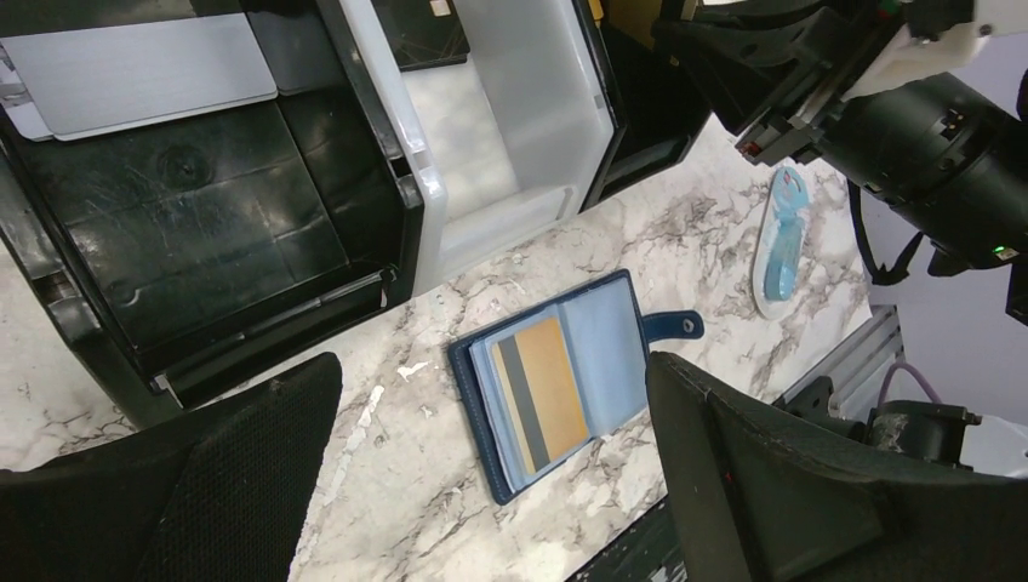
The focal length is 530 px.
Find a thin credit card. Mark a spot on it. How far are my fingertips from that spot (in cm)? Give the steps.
Where the fingertips would meet: at (493, 363), depth ≈ 14.9 cm
Thin credit card: at (530, 354), depth ≈ 32.3 cm
Ahead = object depth - fingertip depth = 32.3 - 14.9 = 17.4 cm
Right of the fingertips ≈ 1.4 cm
Down from the fingertips ≈ 1.6 cm
Total distance = sqrt(ahead^2 + right^2 + down^2) = sqrt(17.4^2 + 1.4^2 + 1.6^2) = 17.5 cm
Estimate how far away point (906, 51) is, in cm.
18.3
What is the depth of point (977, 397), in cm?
64.7
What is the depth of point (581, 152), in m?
0.283
